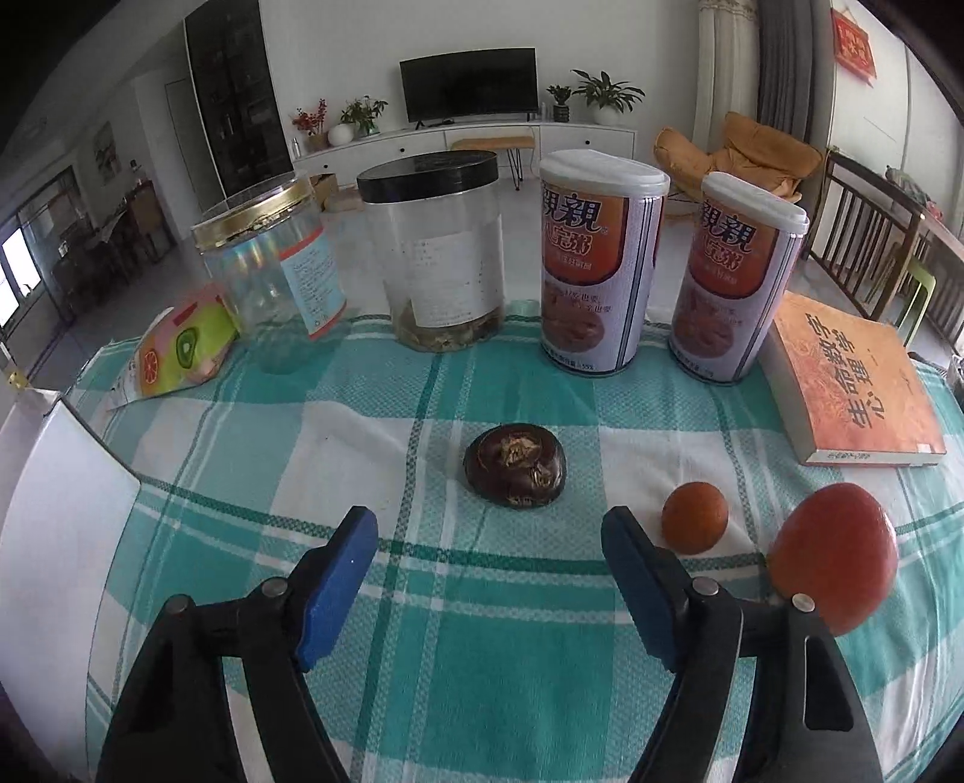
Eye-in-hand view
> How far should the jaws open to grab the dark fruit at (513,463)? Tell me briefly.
Close to 4.6 centimetres.
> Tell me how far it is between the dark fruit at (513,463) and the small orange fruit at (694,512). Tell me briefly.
Estimated: 8.1 centimetres.
